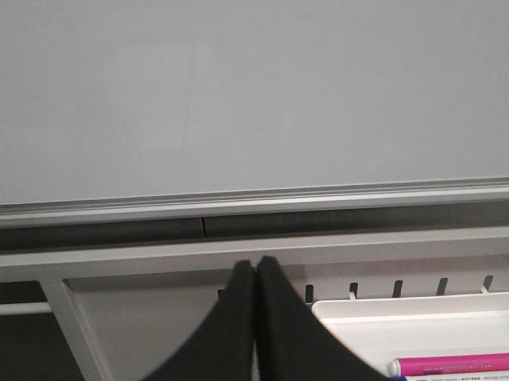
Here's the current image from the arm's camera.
Query: Figure out whether the white tray near column 413, row 313 lies left or right of the hand.
Result: right
Query: How far forward along the approach axis does the pink marker near column 449, row 366 sit relative to the gripper's fingertips (centimetres)? Number only.
Result: 15.4
Query: Left or right of the gripper: the pink marker near column 449, row 366?
Result: right
Query: Looking at the wrist camera feed, what's the up/down separation between the pink marker near column 449, row 366 and the gripper's pointing line (centimetres)? Number only. Positive means down.
Result: 19.0
Query: up/down in my cam frame to face the white tray near column 413, row 313
Result: down
